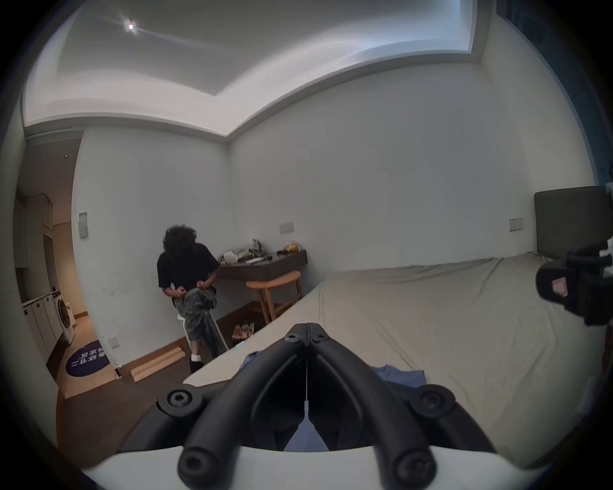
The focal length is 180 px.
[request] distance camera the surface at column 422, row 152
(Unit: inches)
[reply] 44.6 inches
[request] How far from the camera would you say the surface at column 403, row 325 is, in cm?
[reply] 63.8 centimeters
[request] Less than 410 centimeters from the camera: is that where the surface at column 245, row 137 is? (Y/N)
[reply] Y
